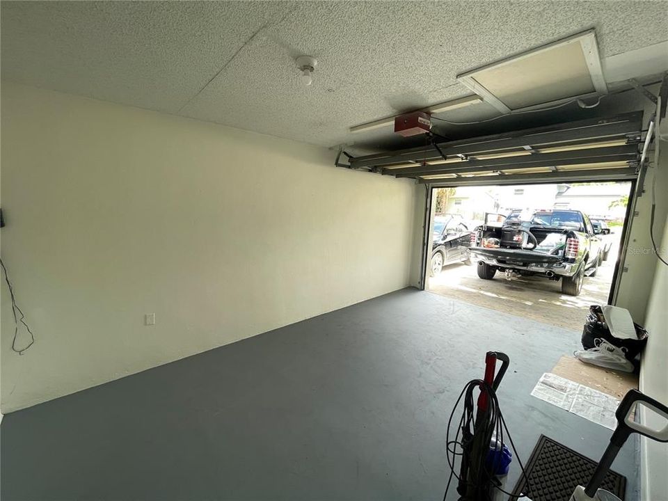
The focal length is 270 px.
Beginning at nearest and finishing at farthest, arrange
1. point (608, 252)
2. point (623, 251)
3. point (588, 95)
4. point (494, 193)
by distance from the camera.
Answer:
point (588, 95), point (623, 251), point (608, 252), point (494, 193)

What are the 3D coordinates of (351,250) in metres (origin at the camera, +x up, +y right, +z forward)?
(0.01, 0.26, 4.09)

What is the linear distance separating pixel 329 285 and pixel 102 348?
8.24ft

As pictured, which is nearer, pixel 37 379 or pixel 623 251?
pixel 37 379

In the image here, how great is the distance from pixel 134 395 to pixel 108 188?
1.64m

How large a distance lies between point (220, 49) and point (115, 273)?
75.4 inches

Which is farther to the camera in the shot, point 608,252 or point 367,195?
point 608,252

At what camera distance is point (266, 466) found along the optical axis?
5.11 ft

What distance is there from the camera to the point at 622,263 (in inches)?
118

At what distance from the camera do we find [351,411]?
6.54 feet

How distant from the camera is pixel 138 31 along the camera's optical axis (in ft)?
3.98

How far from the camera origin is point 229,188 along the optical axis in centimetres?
273

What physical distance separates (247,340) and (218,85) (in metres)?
2.48

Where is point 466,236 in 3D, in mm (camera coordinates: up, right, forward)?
(375, 3481, 7035)

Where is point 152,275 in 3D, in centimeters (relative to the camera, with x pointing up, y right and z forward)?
(-23, -161, 238)

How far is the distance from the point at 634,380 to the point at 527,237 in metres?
3.90

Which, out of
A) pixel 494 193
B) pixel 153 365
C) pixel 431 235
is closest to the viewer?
pixel 153 365

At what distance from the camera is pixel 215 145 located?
2586 millimetres

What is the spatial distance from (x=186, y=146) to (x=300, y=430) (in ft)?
8.22

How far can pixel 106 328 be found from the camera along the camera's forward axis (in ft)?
7.27

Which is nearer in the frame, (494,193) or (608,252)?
(608,252)

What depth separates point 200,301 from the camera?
8.84 feet

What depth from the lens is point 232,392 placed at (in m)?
2.17
